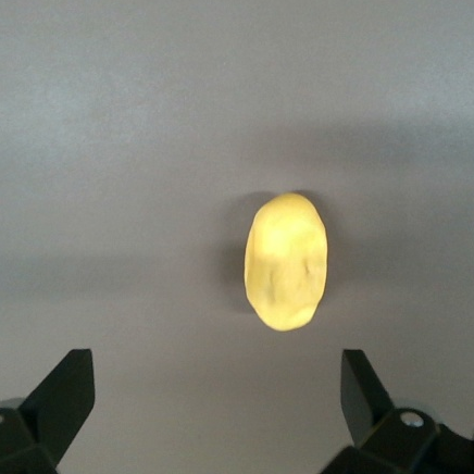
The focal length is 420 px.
Operator: By how much should the gripper move forward to bring its tips level with the potato?
A. 12.8 in
B. 3.9 in
C. 2.2 in
D. 7.1 in
Robot: B
Operator: Give me the in-plane correction for aiming the gripper at the potato.
A. left: 1.4 in, up: 1.0 in
B. right: 1.4 in, up: 1.0 in
C. left: 1.4 in, down: 1.0 in
D. right: 1.4 in, down: 1.0 in
Robot: B
